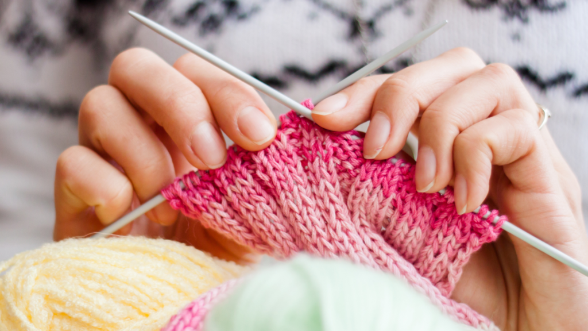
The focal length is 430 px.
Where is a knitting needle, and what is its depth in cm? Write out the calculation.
Pixel: (260, 87)
Endpoints: (95, 234), (445, 22)
Size in pixels = √((445 - 95)² + (234 - 22)²) = 409 px
Real size ≈ 15.5 cm
Depth = focal length × real size / size in pixels = 430 × 15.5 / 409 = 16.3 cm
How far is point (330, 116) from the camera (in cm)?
16.0
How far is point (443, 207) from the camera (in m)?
0.164
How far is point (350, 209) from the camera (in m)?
0.169
